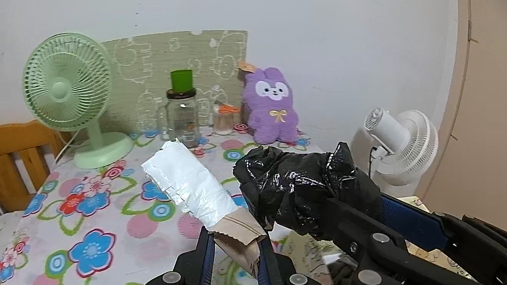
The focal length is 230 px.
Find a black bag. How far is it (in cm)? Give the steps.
Position in the image: (285, 189)
Edges: (306, 153), (309, 234)
Apparent size = sqrt((309 - 306)^2 + (234 - 153)^2) = 81 px
True size ≈ 4.4 cm
Distance = focal length * true size / apparent size = 230 * 4.4 / 81 = 12.5 cm
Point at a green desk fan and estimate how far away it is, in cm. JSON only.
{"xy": [67, 83], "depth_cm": 33.2}
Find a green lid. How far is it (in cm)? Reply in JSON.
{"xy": [180, 78], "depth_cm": 47.6}
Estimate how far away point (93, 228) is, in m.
0.334
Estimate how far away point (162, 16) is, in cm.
48.5
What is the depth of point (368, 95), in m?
0.717
